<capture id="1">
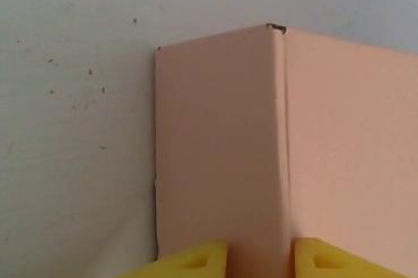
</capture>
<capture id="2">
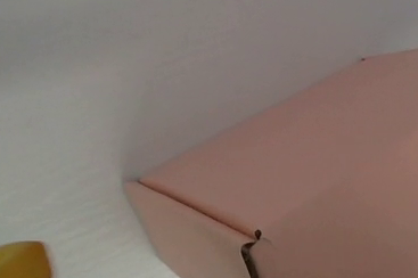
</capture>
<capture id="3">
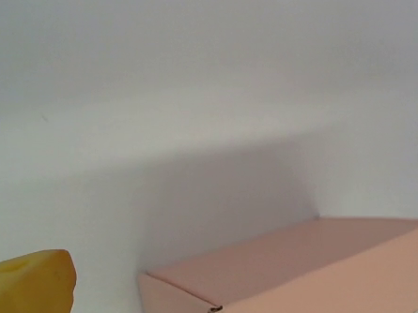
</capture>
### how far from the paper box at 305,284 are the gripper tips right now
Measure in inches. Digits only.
3.2

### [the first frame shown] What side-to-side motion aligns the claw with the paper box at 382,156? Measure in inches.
1.3 to the right

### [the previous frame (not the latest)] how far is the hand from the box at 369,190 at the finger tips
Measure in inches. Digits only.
1.4

